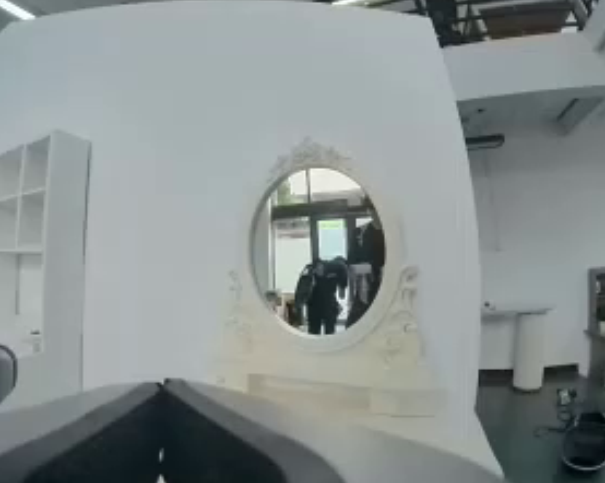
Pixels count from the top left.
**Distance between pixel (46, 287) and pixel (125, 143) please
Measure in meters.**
0.82

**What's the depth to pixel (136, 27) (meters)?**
1.48

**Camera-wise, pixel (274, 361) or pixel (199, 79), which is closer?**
pixel (274, 361)

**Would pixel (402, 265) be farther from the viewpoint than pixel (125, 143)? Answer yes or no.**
no

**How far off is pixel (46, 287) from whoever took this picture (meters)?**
1.20

